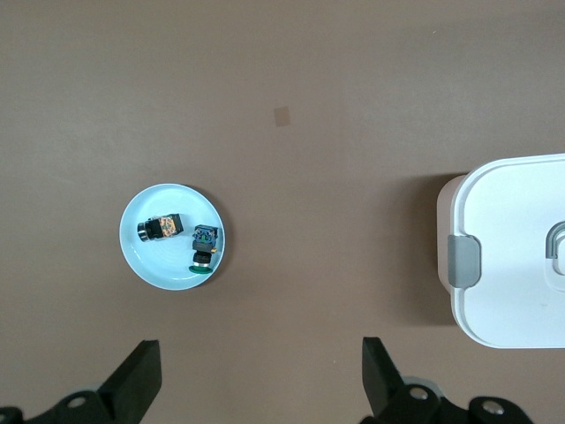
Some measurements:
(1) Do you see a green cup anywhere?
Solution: No
(2) sideways move needed to align with the white lidded box at (520, 248)? Use a full sentence.
Solution: The off-center distance of the white lidded box at (520, 248) from the gripper centerline is 11 inches right.
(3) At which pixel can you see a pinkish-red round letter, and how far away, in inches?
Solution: I can't tell, because I don't see any pinkish-red round letter.
